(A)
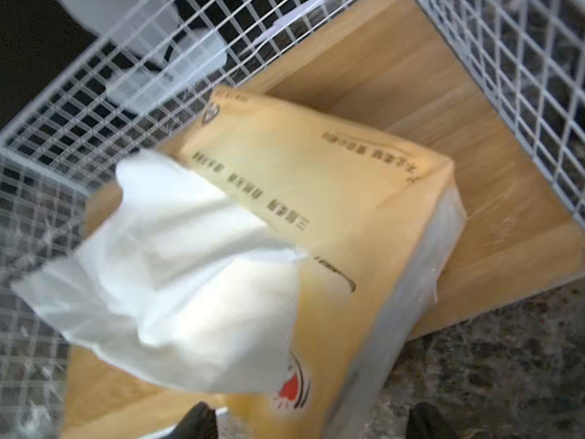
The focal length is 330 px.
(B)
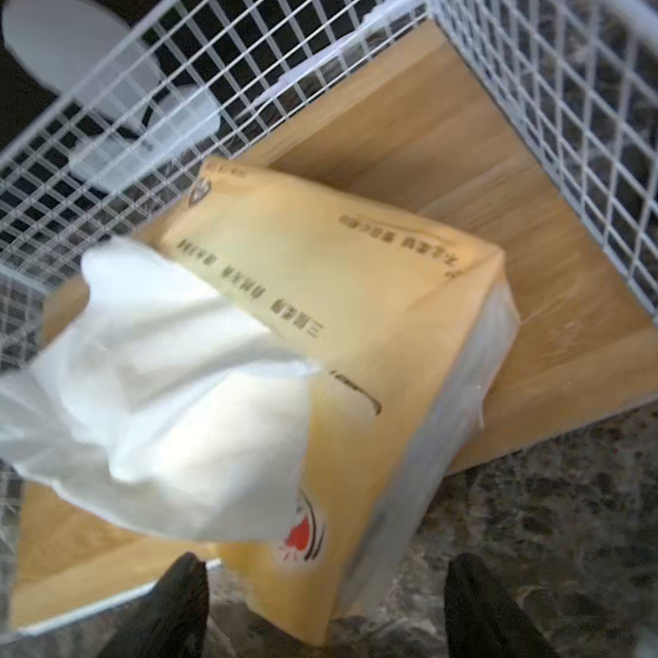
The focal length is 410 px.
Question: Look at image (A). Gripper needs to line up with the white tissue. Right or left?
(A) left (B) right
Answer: (A)

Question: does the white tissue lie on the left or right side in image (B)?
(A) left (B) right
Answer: (A)

